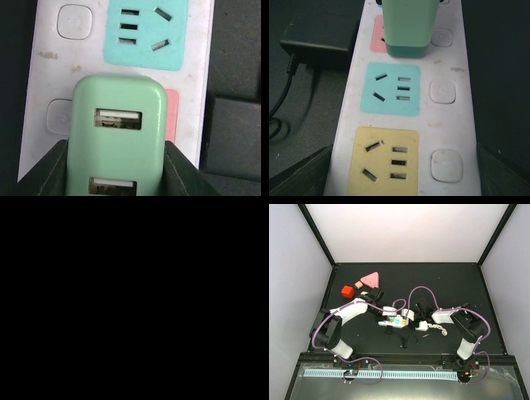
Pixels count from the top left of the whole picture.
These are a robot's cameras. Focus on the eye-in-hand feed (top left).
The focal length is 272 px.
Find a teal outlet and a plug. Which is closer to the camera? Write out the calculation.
Teal outlet: pixel (145, 28), depth: about 11.4 cm
Plug: pixel (113, 149), depth: about 7.9 cm
Compare the depths: 7.9 < 11.4
Answer: plug
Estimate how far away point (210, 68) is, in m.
0.14
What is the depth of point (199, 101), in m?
0.11
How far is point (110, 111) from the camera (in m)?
0.08
